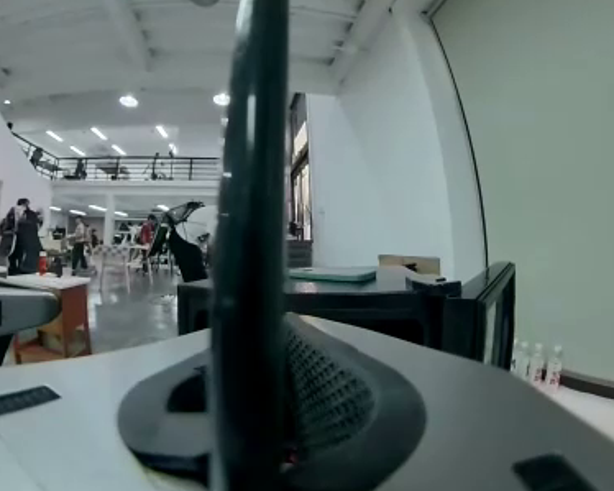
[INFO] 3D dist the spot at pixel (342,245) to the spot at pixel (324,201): 0.77 m.
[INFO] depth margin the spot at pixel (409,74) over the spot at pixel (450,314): 1.11 m.
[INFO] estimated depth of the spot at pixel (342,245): 2.68 m.
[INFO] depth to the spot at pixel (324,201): 3.18 m.
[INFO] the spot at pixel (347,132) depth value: 2.39 m.
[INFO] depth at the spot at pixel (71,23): 1.06 m.
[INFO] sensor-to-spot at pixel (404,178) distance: 1.60 m.
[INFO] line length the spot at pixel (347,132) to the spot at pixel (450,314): 2.46 m.
